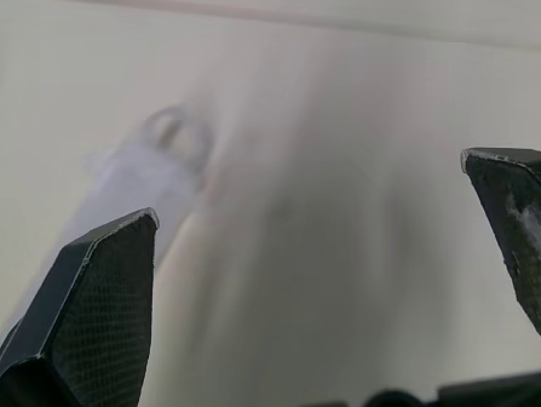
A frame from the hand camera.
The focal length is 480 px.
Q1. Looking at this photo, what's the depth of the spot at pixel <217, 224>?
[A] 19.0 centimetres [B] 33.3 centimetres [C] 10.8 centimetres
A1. A

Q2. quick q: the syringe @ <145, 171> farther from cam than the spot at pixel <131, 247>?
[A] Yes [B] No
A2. A

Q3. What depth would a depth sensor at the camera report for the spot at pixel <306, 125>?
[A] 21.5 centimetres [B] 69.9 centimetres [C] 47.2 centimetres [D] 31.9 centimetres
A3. A

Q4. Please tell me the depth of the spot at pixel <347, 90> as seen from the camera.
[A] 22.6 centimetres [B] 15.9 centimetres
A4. A

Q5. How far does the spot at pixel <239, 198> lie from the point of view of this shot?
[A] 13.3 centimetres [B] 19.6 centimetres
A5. B

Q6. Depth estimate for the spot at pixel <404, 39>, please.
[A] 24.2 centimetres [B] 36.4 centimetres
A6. A

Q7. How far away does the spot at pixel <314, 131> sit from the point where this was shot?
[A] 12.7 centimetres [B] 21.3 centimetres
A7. B

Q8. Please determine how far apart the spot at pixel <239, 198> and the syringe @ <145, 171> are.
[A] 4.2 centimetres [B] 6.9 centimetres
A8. A

